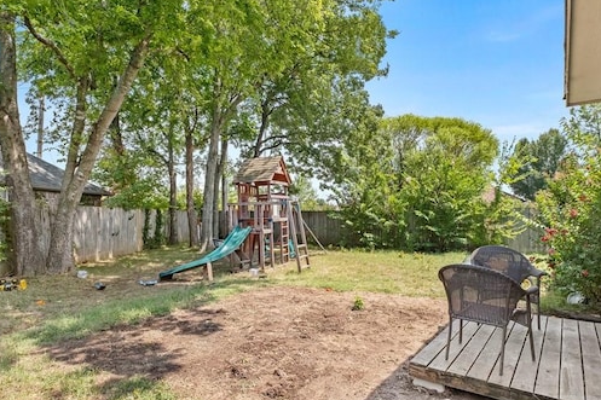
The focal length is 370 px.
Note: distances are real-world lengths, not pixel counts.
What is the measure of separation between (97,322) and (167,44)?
538 cm

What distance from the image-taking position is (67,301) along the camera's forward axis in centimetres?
610

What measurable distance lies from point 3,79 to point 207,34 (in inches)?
165

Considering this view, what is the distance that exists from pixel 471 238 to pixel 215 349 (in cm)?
1062

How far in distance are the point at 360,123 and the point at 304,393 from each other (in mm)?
13790

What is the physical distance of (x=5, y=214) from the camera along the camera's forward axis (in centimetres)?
763

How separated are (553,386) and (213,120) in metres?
12.7

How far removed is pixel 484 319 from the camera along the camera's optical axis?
10.1 feet

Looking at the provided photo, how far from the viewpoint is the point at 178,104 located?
1248 cm

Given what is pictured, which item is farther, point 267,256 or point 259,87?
point 259,87

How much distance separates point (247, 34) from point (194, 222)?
839 cm

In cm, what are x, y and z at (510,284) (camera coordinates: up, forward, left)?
(-65, 288, -162)

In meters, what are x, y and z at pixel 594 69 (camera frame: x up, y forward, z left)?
(1.15, 3.34, -2.58)

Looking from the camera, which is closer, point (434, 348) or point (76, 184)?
point (434, 348)

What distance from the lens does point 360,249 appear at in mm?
13689

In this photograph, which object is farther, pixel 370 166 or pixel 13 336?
pixel 370 166

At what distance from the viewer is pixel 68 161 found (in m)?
8.36

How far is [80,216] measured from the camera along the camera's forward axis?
35.0 ft

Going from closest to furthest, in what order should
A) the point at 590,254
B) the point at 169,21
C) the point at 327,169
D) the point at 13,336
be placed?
the point at 13,336 < the point at 590,254 < the point at 169,21 < the point at 327,169

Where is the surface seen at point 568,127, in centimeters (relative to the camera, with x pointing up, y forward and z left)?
(147, 771, -546)

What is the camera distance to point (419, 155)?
13.8 m

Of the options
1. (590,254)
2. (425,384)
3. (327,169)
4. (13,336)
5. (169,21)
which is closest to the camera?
(425,384)

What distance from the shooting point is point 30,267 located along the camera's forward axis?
7721 mm
